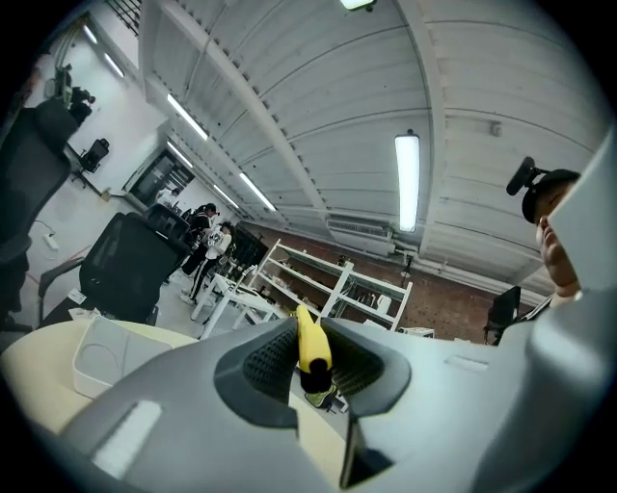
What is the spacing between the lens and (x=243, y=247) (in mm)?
3182

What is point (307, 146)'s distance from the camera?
188.1cm

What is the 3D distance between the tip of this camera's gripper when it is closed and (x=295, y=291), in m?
3.157

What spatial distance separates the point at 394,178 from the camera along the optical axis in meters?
1.572

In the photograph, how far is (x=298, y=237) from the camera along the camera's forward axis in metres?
4.402

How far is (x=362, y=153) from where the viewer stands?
1.542 meters

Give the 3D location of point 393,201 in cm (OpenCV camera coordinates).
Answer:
(126.3, -65.9, 189.1)

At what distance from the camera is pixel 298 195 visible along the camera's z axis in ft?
10.379

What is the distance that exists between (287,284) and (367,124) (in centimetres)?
341.6

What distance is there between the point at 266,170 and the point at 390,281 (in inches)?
133.24

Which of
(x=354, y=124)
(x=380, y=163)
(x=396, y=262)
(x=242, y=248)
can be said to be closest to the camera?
(x=354, y=124)

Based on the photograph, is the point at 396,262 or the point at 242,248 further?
the point at 242,248

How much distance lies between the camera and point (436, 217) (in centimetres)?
161.0

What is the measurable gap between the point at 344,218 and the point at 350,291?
144.8cm

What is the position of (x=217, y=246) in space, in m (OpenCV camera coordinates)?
(-1.428, 0.003, 2.112)

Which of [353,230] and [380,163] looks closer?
[380,163]

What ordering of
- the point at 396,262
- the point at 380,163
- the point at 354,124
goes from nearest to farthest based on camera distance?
the point at 354,124, the point at 380,163, the point at 396,262

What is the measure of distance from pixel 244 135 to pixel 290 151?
1101mm

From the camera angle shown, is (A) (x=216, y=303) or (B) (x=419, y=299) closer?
(B) (x=419, y=299)

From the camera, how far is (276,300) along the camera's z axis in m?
3.383

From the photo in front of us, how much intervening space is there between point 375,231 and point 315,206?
120.0 centimetres

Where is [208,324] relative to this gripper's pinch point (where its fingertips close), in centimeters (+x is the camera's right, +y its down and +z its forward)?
(-111.4, 83.1, 123.2)

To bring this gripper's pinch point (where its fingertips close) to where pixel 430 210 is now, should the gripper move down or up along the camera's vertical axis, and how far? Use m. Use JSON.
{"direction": "up", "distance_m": 0.491}

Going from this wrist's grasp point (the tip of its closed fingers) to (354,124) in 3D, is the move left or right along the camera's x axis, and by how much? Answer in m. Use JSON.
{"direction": "right", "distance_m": 0.508}

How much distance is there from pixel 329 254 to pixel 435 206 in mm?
2449

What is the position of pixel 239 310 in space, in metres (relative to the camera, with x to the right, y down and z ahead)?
(-1.583, 1.503, 3.087)

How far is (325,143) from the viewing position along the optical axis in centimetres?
169.3
